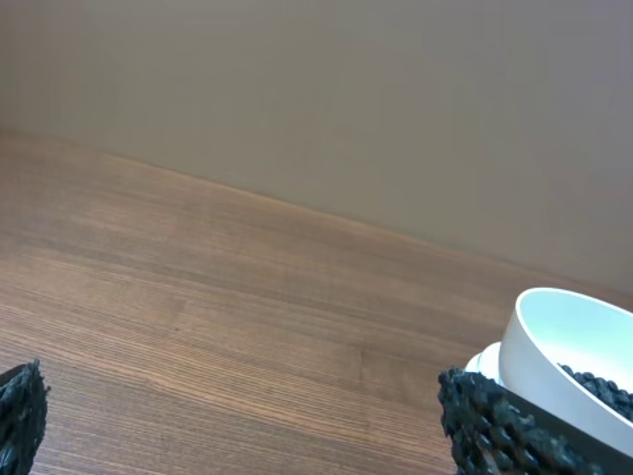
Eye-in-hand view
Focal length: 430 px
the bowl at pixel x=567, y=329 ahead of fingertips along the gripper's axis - 210 mm
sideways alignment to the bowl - 257 mm to the right
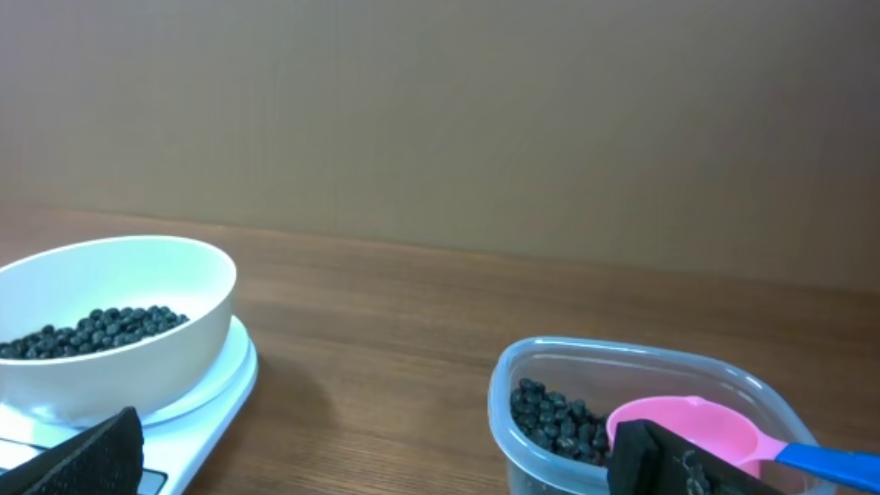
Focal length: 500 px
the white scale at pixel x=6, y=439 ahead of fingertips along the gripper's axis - 158 mm
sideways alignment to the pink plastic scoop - 180 mm to the right
